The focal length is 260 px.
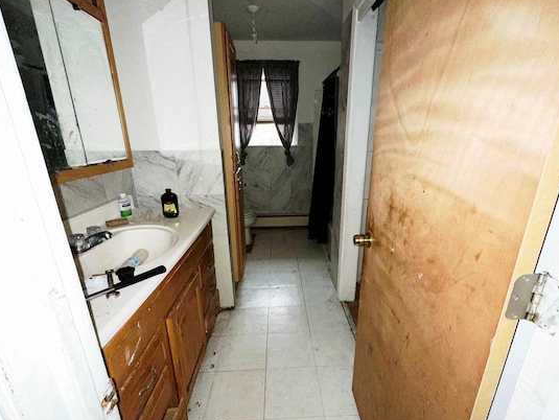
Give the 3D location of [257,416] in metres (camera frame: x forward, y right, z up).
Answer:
(1.24, -0.11, -1.04)

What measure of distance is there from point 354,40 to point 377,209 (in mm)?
1281

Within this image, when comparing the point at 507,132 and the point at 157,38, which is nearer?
the point at 507,132

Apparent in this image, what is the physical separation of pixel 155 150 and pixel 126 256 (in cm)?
73

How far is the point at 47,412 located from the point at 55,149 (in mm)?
1102

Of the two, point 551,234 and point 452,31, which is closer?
point 551,234

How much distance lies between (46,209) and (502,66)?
0.75 meters

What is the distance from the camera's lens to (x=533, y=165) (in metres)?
0.37

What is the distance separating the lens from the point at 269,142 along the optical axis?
3587 millimetres

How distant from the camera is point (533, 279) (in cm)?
38

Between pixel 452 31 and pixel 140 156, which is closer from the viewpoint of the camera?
pixel 452 31

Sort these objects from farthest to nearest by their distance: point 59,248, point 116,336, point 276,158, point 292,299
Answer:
point 276,158, point 292,299, point 116,336, point 59,248

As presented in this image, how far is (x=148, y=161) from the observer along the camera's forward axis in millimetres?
1703

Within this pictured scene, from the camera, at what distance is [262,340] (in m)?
1.71

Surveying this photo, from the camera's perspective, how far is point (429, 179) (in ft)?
2.02

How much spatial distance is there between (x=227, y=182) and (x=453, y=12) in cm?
145

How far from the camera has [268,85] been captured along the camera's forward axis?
10.9 ft

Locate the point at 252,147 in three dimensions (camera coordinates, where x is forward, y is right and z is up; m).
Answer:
(3.55, -0.35, 0.82)

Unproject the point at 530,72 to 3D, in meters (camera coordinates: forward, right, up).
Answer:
(0.38, 0.38, 0.20)

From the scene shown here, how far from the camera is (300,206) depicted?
3.73 m

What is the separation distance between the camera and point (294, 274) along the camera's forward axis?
2524 millimetres

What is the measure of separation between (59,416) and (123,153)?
145 cm

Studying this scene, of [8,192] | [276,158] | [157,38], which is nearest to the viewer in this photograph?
[8,192]
